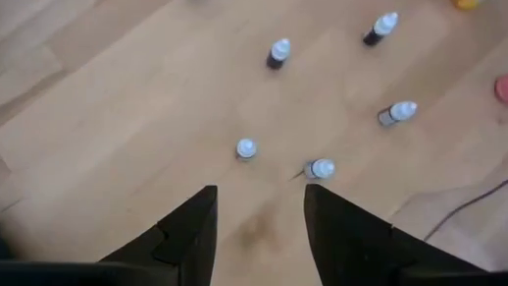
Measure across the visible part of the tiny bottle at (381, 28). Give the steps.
True size ≈ 4.3 cm
Edges: (366, 44), (396, 14)
Size in pixels = √((396 - 366)² + (44 - 14)²) = 42 px
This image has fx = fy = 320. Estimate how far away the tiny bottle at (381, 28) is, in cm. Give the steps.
Distance = focal length × true size / size in pixels = 320 × 4.3 / 42 = 32.8 cm
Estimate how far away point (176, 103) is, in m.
0.334
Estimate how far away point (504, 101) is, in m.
0.357
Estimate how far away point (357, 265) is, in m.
0.071
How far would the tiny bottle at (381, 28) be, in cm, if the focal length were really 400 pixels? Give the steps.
Distance = focal length × true size / size in pixels = 400 × 4.3 / 42 = 41.0 cm
